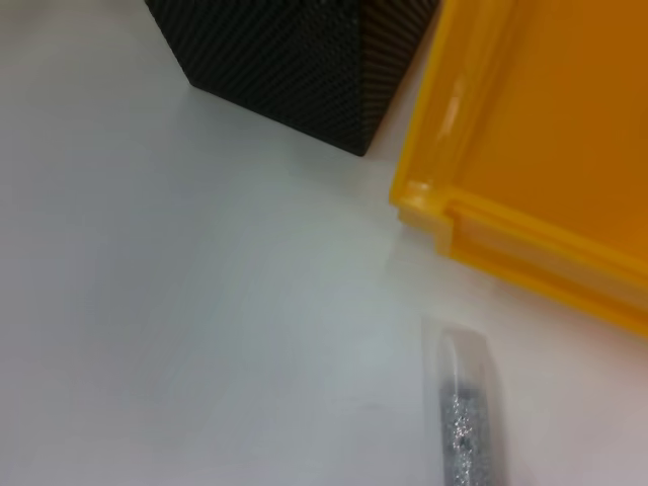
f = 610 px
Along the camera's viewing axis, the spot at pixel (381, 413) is 20 cm out.
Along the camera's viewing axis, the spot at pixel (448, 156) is 15 cm out.
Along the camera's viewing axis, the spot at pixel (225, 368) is 20 cm out.
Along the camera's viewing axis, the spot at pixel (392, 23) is 18 cm out.
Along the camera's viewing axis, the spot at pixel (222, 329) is 21 cm out.
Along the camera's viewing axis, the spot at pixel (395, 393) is 20 cm out.
